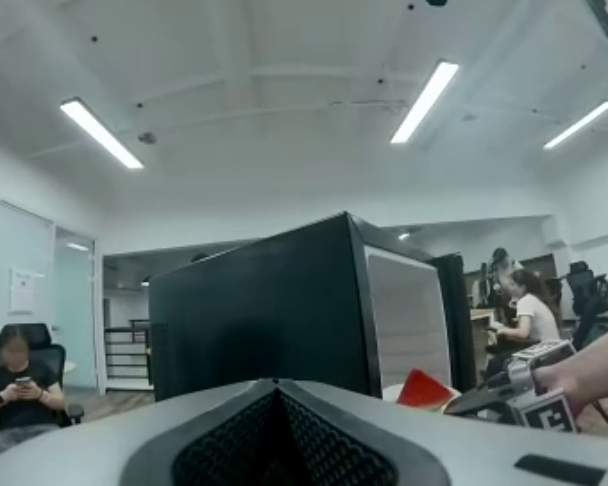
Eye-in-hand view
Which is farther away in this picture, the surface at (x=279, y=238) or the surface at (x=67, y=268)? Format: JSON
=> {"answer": "surface at (x=67, y=268)"}
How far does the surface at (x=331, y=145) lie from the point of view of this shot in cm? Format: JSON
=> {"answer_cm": 412}
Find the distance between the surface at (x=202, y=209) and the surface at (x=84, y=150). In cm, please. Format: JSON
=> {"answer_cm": 188}
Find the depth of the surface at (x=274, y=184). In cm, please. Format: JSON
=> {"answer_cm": 391}
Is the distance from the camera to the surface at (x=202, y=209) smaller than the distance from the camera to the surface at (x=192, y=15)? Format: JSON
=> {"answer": false}
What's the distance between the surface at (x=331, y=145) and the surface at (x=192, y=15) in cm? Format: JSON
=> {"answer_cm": 266}
